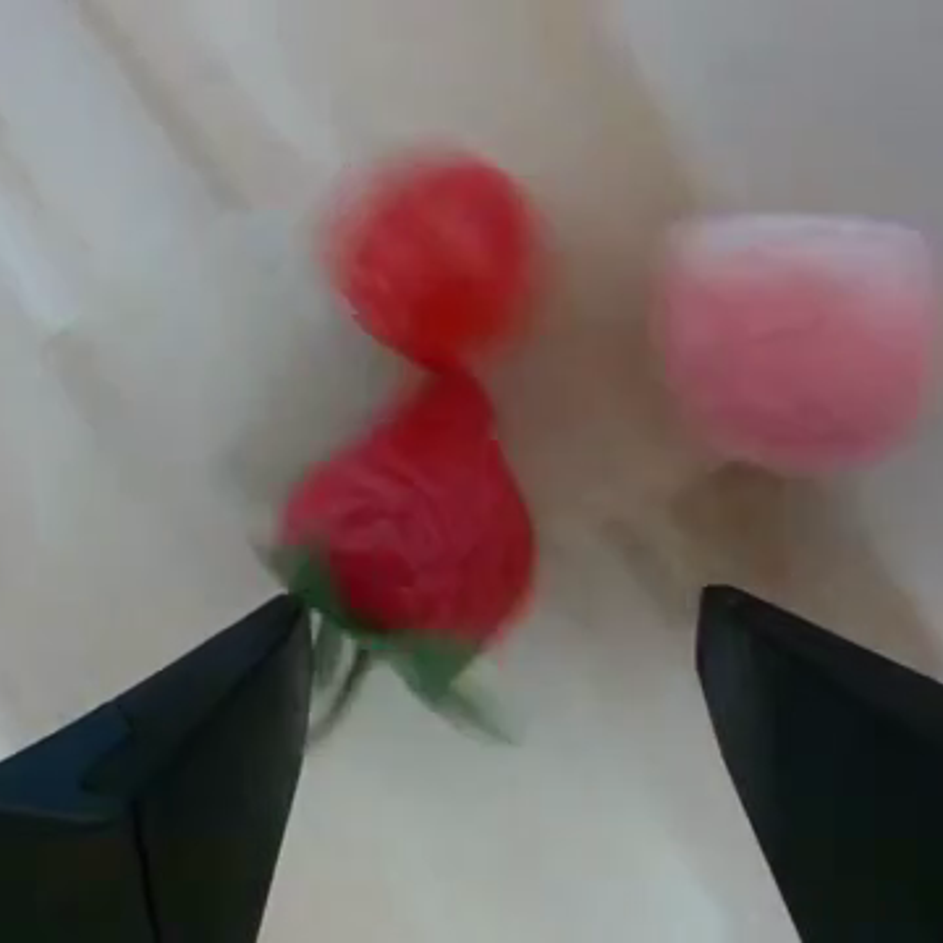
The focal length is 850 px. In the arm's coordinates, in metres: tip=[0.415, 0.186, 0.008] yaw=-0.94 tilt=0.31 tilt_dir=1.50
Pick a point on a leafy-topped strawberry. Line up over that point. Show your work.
Leafy-topped strawberry: pixel (404, 525)
Going straight down, the gripper lands at: (500, 628)
Offset right in the image ≈ -0.010 m
Offset up in the image ≈ 0.016 m
Image right, in the arm's axes = (cos(yaw), sin(yaw)) = (cos(-0.94), sin(-0.94)) = (0.590, -0.808)
Image up, in the arm's axes = (-sin(yaw), cos(yaw)) = (0.808, 0.590)
Move = offset right * image right + offset up * image up = -0.010 * (0.590, -0.808) + 0.016 * (0.808, 0.590) = (0.007, 0.018) m
Target = tip + move = (0.415, 0.186) + (0.007, 0.018) = (0.422, 0.204) m
Length of the move = sqrt(0.007^2 + 0.018^2) = 0.019 m
Lined up before moving (within 0.02 m)? 0.019 < 0.02, so yes
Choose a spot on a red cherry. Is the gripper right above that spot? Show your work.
Red cherry: pixel (433, 221)
Going straight down, the gripper lands at: (500, 628)
Offset right in the image ≈ -0.006 m
Offset up in the image ≈ 0.049 m
Image right, in the arm's axes = (cos(yaw), sin(yaw)) = (cos(-0.94), sin(-0.94)) = (0.590, -0.808)
Image up, in the arm's axes = (-sin(yaw), cos(yaw)) = (0.808, 0.590)
Move = offset right * image right + offset up * image up = -0.006 * (0.590, -0.808) + 0.049 * (0.808, 0.590) = (0.036, 0.034) m
Target = tip + move = (0.415, 0.186) + (0.036, 0.034) = (0.451, 0.220) m
Length of the move = sqrt(0.036^2 + 0.034^2) = 0.050 m
Lined up (within 0.02 m)? 0.050 >= 0.02, so no
